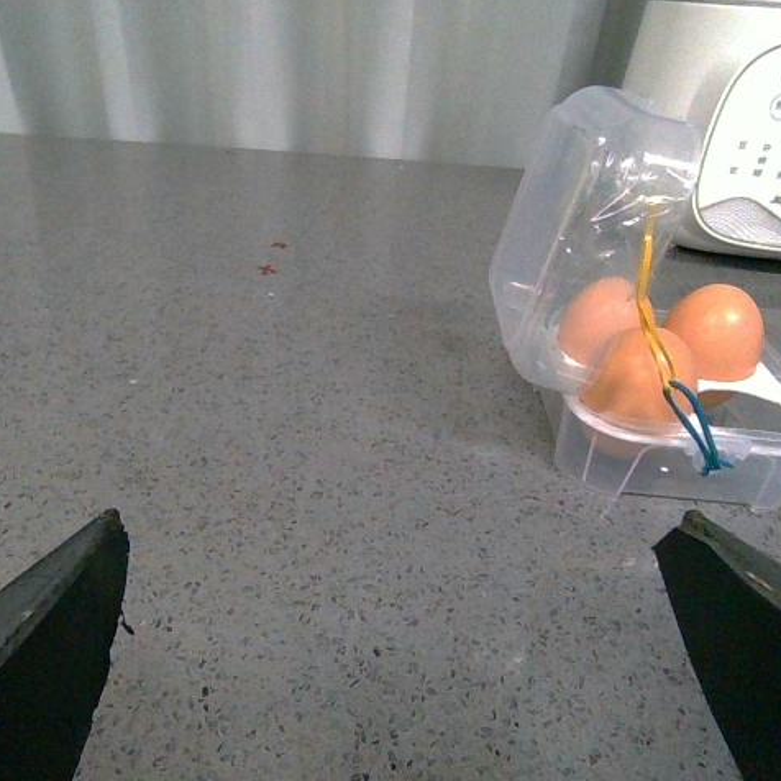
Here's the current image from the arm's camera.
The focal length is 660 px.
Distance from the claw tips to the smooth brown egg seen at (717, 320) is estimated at 24 centimeters.
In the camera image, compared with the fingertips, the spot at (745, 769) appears lower.
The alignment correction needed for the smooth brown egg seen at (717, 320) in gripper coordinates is 15 centimeters to the right and 4 centimeters down.
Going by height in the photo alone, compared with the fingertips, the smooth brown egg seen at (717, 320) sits higher.
